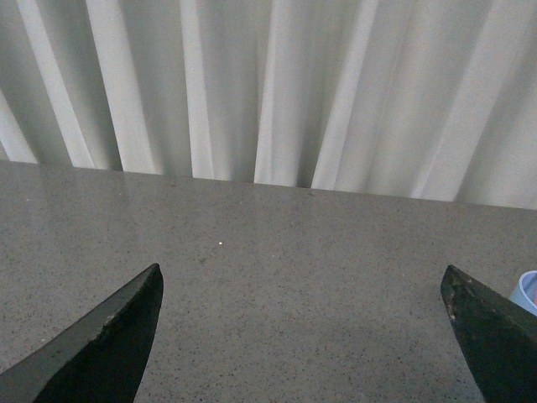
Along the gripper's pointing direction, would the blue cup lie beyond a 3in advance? yes
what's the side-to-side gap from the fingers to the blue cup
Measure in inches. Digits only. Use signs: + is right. +9.5
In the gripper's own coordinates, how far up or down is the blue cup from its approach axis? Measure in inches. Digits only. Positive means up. -6.6
